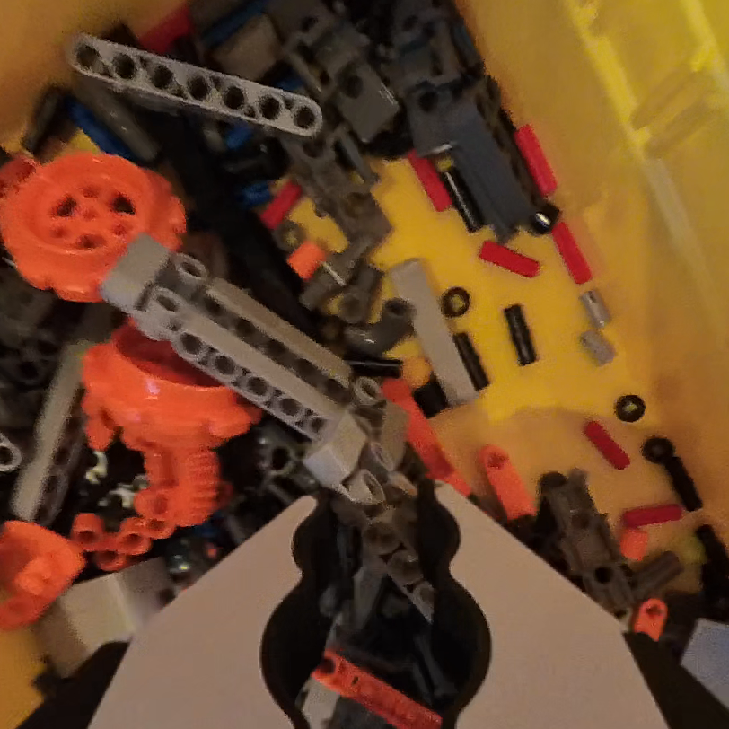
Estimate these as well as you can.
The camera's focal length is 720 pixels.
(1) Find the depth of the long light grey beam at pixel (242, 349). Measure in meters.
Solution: 0.160m
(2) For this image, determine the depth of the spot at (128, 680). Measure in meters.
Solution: 0.082m
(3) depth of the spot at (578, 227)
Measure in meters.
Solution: 0.195m
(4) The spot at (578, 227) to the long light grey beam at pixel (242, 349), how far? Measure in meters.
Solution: 0.091m
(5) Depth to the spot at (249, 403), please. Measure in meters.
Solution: 0.164m
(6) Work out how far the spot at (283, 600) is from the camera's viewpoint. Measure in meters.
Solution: 0.096m
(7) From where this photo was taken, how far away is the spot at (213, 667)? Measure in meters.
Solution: 0.084m
